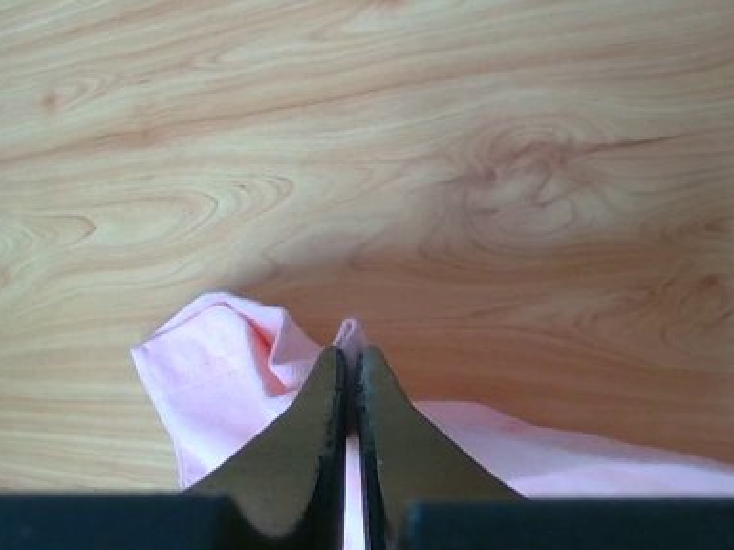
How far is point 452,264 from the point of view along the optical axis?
21.6cm

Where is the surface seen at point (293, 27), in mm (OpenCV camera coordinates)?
(-23, -78, 233)

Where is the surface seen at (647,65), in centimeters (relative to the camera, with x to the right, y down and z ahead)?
(7.0, -5.3, 18.5)

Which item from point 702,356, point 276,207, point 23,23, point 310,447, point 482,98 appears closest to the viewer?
point 310,447

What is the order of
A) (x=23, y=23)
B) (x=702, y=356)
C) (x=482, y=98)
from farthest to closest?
(x=23, y=23)
(x=482, y=98)
(x=702, y=356)

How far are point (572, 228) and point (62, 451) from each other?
9.02 inches

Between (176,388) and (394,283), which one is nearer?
(394,283)

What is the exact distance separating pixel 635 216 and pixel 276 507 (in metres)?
0.145

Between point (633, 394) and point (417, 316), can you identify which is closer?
point (633, 394)

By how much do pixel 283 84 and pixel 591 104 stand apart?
3.84 inches

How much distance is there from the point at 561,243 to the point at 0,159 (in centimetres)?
23.6

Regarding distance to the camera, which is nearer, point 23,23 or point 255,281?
point 255,281

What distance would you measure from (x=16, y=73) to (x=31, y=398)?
13.6 centimetres

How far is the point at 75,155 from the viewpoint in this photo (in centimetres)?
28.6

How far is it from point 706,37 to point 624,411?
0.317 ft

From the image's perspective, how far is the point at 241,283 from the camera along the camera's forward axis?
0.253m

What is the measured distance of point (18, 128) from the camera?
300 millimetres

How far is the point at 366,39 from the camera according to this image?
222mm

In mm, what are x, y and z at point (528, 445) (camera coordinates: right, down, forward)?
(45, 48, 206)

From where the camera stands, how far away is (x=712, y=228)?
18.2cm

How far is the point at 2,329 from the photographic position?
318 millimetres

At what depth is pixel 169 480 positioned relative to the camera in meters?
0.279

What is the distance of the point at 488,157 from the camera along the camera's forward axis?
0.207 meters
